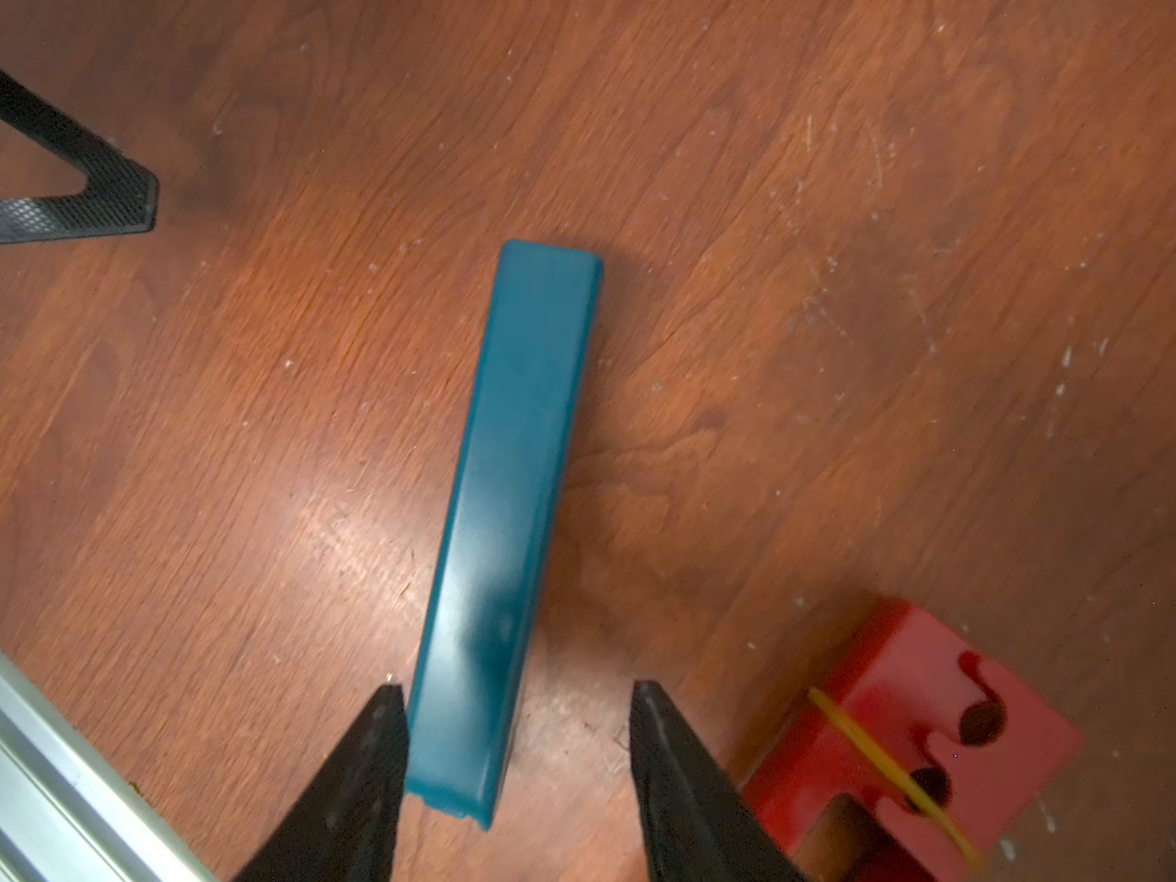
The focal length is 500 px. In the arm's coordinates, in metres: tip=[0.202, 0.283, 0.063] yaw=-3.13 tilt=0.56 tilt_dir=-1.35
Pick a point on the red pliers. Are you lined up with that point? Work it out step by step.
Red pliers: at (911, 733)
Going straight down, the gripper lands at: (555, 631)
Gap right in the picture: about 0.089 m
Gap up in the picture: about -0.014 m
Picture right, in the arm's axes = (cos(yaw), sin(yaw)) = (cos(-3.13), sin(-3.13)) = (-1.000, -0.012)
Picture up, in the arm's axes = (-sin(yaw), cos(yaw)) = (0.012, -1.000)
Move = gap right * picture right + gap up * picture up = 0.089 * (-1.000, -0.012) + (-0.014) * (0.012, -1.000) = (-0.089, 0.013) m
Target = tip + move = (0.202, 0.283) + (-0.089, 0.013) = (0.113, 0.296) m
Length of the move = sqrt((-0.089)^2 + 0.013^2) = 0.090 m
Lined up (within 0.02 m)? 0.090 >= 0.02, so no
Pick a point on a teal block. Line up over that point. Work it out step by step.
Teal block: at (521, 472)
Going straight down, the gripper lands at: (555, 631)
Gap right in the picture: about -0.006 m
Gap up in the picture: about 0.045 m
Picture right, in the arm's axes = (cos(yaw), sin(yaw)) = (cos(-3.13), sin(-3.13)) = (-1.000, -0.012)
Picture up, in the arm's axes = (-sin(yaw), cos(yaw)) = (0.012, -1.000)
Move = gap right * picture right + gap up * picture up = -0.006 * (-1.000, -0.012) + 0.045 * (0.012, -1.000) = (0.007, -0.045) m
Target = tip + move = (0.202, 0.283) + (0.007, -0.045) = (0.209, 0.238) m
Length of the move = sqrt(0.007^2 + (-0.045)^2) = 0.046 m
Lined up before moving (within 0.02 m)? 0.046 >= 0.02, so no
